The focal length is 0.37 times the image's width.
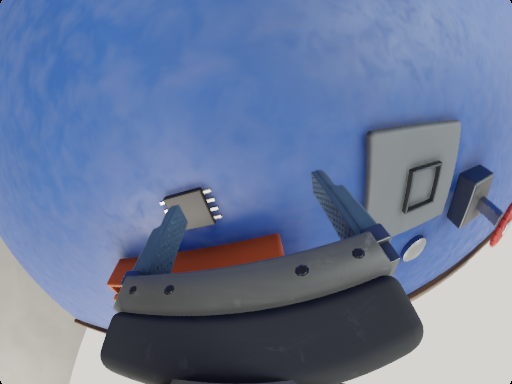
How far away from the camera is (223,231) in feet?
0.786

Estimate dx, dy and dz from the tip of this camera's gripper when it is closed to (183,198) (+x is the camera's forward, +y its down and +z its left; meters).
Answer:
(0.049, 0.002, 0.072)

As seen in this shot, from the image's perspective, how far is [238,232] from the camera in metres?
0.242

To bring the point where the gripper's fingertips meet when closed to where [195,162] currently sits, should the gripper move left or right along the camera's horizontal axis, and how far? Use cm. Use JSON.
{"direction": "left", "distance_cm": 5.4}

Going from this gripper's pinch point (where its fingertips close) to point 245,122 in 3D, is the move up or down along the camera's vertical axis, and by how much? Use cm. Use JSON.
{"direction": "up", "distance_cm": 7.2}

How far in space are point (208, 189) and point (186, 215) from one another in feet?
0.143

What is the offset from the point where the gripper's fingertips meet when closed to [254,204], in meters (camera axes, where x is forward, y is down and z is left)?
(0.067, 0.009, -0.007)

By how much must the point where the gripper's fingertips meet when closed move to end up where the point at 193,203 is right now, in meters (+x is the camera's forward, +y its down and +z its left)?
(0.053, 0.007, 0.061)

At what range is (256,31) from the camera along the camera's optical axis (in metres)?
0.131

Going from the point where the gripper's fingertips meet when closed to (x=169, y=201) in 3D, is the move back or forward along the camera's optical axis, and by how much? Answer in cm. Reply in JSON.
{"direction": "forward", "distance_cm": 5.0}

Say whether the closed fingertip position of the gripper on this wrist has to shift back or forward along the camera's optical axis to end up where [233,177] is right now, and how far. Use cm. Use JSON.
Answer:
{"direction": "forward", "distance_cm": 4.9}

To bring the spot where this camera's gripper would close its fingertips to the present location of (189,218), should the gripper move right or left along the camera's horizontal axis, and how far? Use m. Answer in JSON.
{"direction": "left", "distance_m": 0.070}

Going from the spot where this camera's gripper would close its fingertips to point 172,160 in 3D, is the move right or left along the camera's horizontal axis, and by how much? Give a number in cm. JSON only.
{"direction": "left", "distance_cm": 8.0}

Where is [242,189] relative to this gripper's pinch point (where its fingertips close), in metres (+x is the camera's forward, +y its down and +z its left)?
(0.057, -0.008, 0.006)

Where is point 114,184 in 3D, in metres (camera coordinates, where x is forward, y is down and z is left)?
(0.197, -0.010, 0.180)

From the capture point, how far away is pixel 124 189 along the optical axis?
0.662 feet

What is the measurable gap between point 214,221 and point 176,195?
5.4cm

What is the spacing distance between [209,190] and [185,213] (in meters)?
0.042

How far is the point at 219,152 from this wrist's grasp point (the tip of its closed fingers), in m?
0.063

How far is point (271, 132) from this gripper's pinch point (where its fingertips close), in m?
0.073
